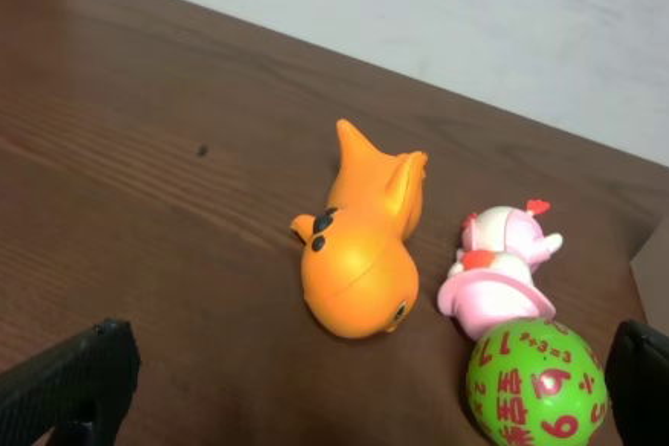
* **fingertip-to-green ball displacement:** right 7.8 cm / down 10.9 cm / forward 8.8 cm
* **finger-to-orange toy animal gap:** 15.8 cm
